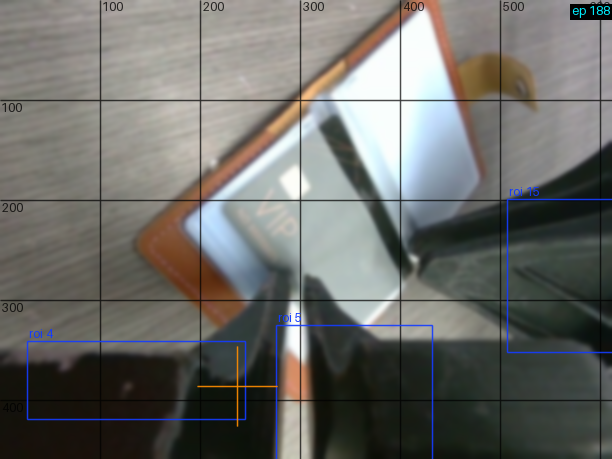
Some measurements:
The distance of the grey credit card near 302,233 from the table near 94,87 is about 80 mm.
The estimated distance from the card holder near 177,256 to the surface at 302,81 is 76 mm.
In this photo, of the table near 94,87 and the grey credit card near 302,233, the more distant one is the grey credit card.
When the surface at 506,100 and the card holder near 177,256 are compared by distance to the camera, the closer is the card holder near 177,256.
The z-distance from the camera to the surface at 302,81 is 149 mm.
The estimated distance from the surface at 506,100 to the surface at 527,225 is 93 mm.
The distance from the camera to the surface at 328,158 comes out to 150 mm.
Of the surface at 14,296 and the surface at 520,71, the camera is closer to the surface at 14,296.
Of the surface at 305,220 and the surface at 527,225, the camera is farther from the surface at 527,225.
